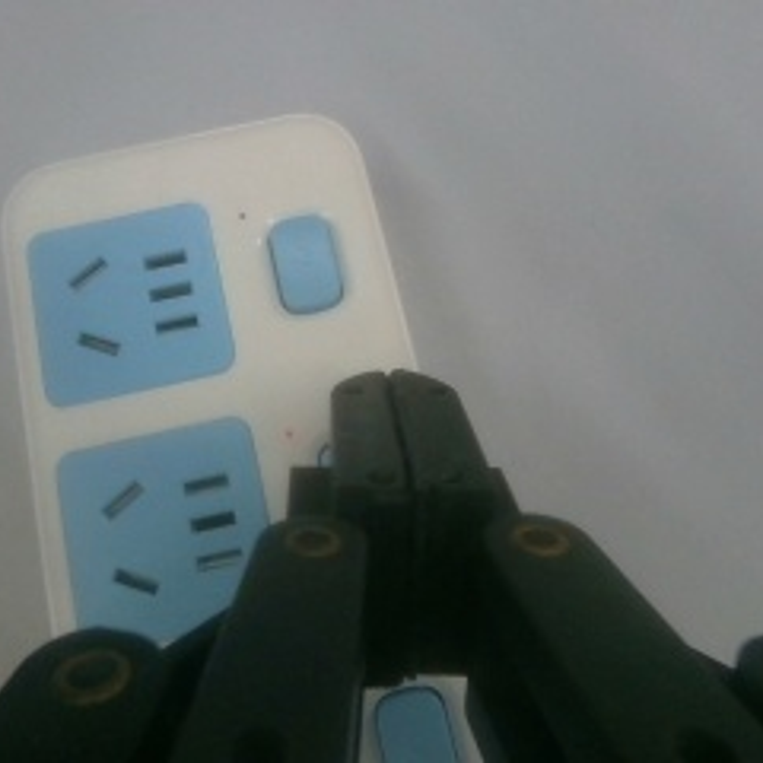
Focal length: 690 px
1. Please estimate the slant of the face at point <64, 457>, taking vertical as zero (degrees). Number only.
87
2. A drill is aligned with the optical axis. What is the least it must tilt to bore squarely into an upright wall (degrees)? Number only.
77
